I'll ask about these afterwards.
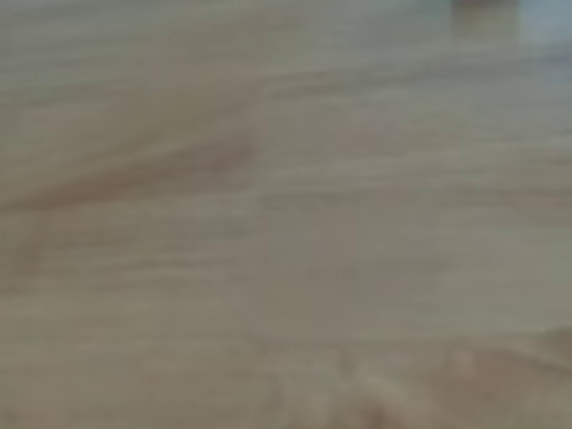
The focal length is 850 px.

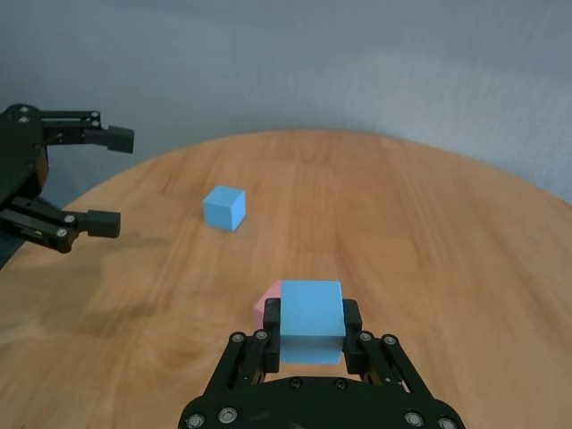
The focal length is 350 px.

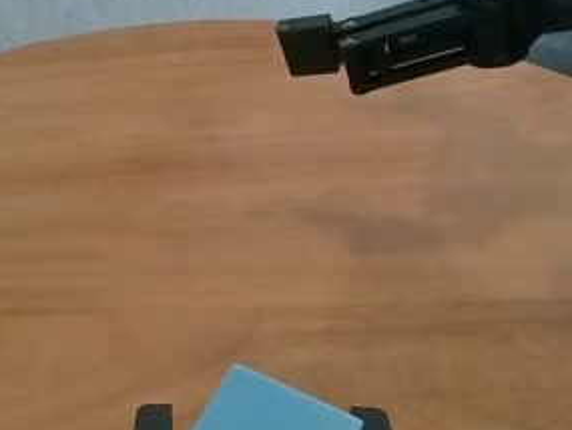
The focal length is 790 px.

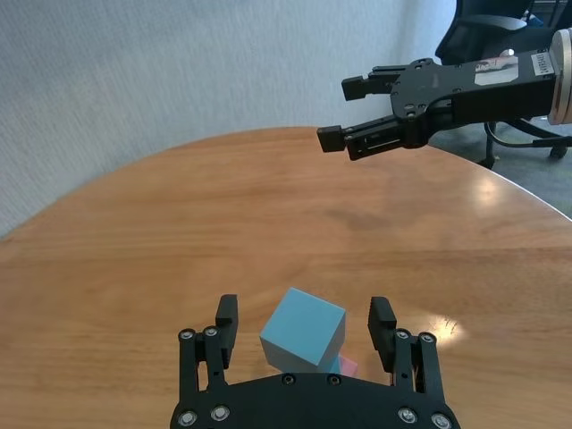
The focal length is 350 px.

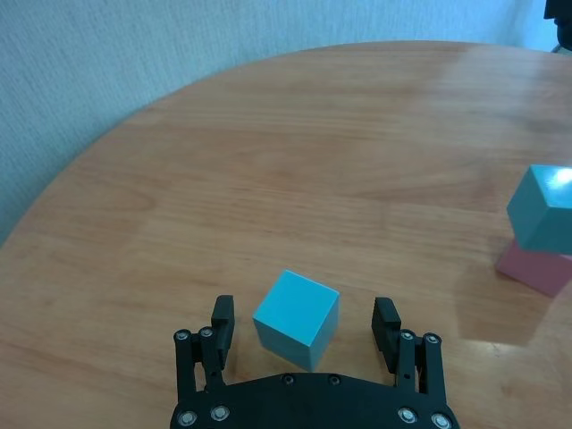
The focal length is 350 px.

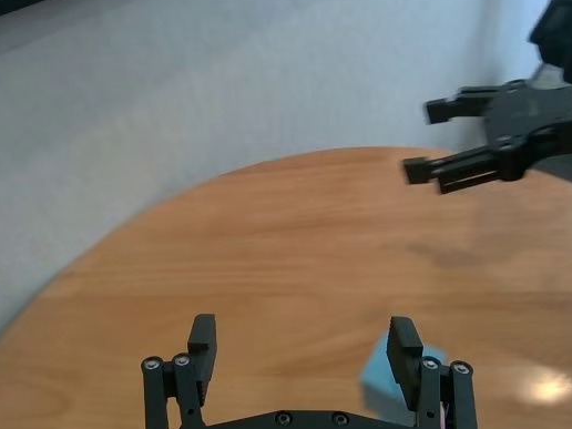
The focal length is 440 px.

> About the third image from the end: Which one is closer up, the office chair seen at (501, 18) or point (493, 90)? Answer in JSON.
{"answer": "point (493, 90)"}
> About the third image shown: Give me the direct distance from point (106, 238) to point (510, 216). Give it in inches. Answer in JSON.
{"answer_in": 6.8}
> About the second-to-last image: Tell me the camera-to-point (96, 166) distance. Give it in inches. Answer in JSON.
{"answer_in": 12.3}
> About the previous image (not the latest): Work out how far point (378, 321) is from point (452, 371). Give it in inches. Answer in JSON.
{"answer_in": 1.6}
